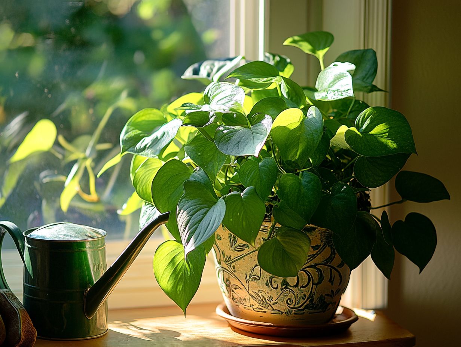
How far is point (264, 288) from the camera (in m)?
1.651
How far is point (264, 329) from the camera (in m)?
1.672
